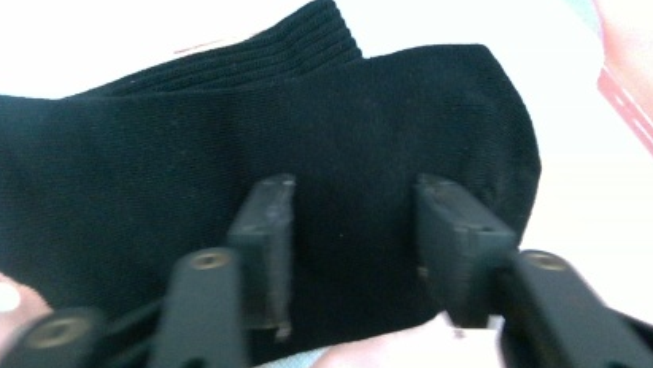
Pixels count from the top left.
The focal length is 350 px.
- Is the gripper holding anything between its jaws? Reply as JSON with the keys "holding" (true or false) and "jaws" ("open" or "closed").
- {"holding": false, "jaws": "open"}
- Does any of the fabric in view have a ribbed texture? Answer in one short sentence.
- Yes, part of the dark fabric near the top has a ribbed texture.
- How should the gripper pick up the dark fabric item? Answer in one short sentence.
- Pinch a fold of the soft fabric between the jaws and lift it gently so it doesn't snag.
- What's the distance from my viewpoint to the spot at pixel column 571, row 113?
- 11.3 centimeters
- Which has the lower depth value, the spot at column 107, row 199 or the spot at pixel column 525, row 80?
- the spot at column 107, row 199
